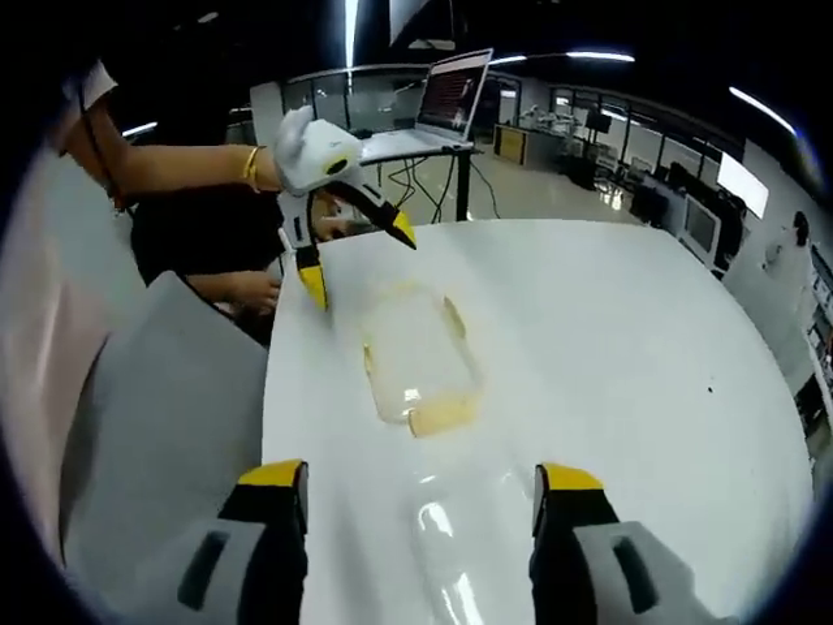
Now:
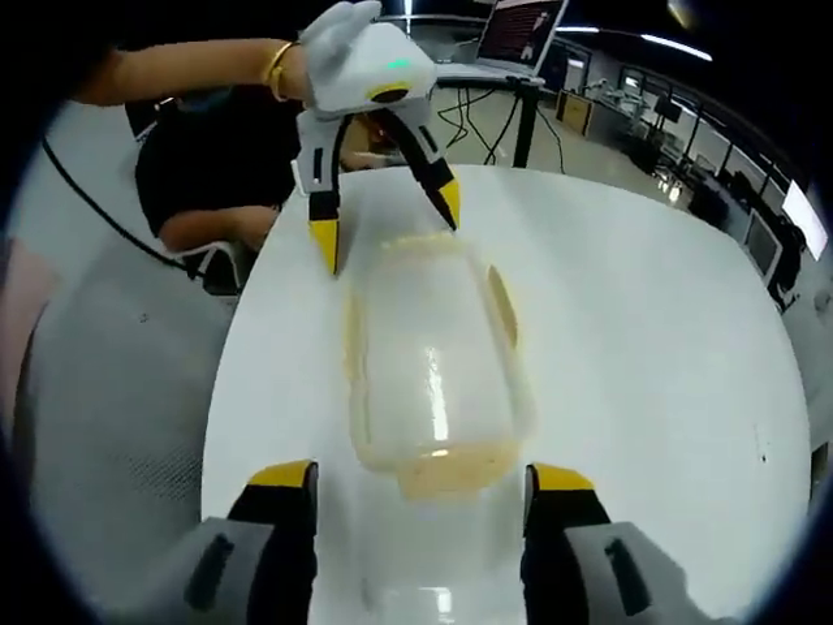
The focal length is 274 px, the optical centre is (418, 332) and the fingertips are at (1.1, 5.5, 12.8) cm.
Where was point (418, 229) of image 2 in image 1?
[390, 280]
